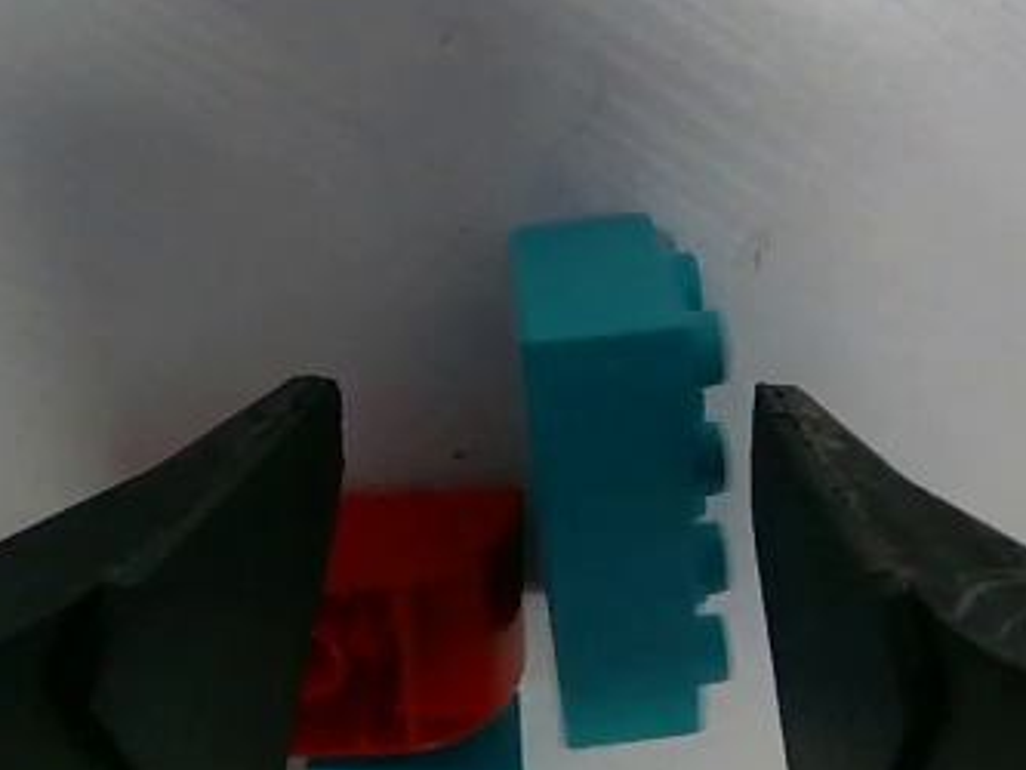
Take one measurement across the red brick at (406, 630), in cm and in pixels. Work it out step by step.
Real size: about 3.6 cm
Opposite edges: (406, 488), (406, 753)
Size in the image = 753 - 488 = 265 px
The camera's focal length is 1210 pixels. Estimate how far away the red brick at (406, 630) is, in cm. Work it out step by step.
Depth = focal length * real size / size in the image = 1210 * 3.6 / 265 = 16.4 cm
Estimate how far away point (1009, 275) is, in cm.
17.1
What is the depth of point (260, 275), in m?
0.162
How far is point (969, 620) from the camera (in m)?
0.076
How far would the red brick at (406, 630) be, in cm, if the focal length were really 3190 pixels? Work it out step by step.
Depth = focal length * real size / size in the image = 3190 * 3.6 / 265 = 43.3 cm
